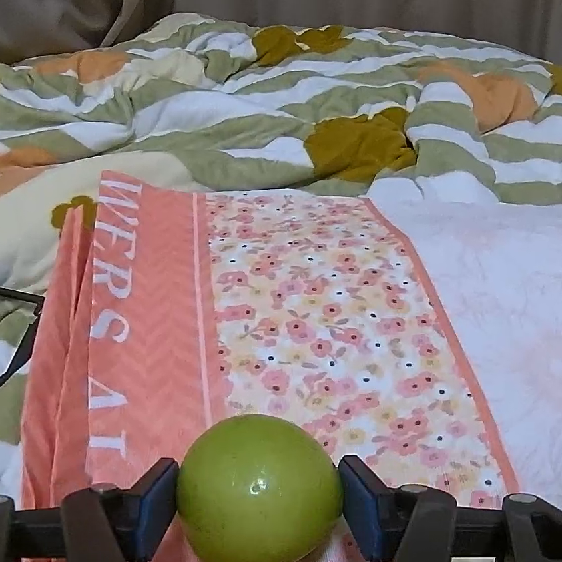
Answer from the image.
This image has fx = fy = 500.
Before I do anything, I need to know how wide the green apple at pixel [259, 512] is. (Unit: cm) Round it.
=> Looks like 5cm.
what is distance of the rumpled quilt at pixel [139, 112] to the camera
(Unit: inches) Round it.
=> I'd say 28in.
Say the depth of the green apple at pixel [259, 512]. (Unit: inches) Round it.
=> The depth is 5in.
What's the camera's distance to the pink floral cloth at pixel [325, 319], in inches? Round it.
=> That's 9in.
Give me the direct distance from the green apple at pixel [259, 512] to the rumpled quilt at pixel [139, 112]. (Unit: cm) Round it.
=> I get 75cm.
